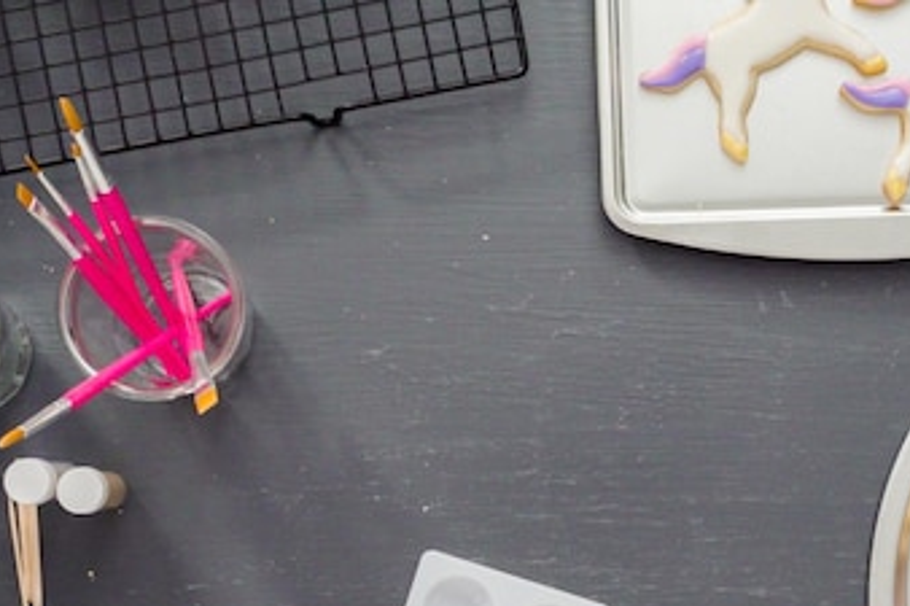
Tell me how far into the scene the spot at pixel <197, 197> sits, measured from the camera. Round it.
99cm

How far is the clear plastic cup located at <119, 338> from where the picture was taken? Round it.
98cm

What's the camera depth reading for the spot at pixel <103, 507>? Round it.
98cm

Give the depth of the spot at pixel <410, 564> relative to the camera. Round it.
99cm

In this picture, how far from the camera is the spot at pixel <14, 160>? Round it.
99cm

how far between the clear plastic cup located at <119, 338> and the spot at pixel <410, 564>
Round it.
16cm

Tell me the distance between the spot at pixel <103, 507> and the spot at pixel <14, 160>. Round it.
16cm

